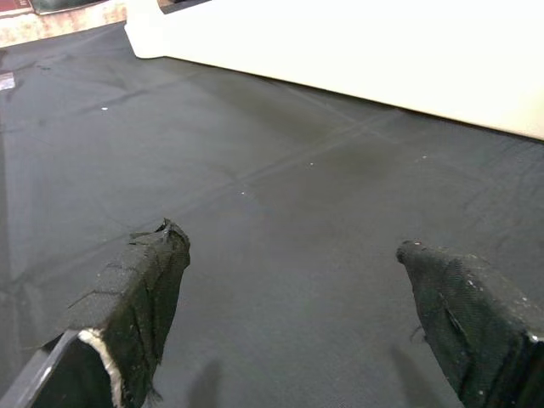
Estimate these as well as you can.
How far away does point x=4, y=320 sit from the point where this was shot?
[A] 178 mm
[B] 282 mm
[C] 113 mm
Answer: A
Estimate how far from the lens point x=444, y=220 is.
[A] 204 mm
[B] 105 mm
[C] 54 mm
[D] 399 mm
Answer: A
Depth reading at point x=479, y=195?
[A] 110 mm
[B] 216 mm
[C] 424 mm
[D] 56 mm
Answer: B
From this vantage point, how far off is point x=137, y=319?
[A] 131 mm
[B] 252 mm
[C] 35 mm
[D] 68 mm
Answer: D
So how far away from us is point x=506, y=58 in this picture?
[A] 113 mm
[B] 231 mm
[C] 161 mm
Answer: B
